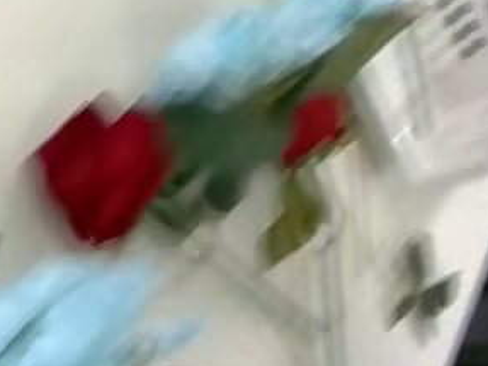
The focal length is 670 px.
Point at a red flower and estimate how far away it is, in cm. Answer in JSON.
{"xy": [102, 179], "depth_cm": 38.3}
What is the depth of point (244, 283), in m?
0.528
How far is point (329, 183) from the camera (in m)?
0.664
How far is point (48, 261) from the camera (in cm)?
40.8
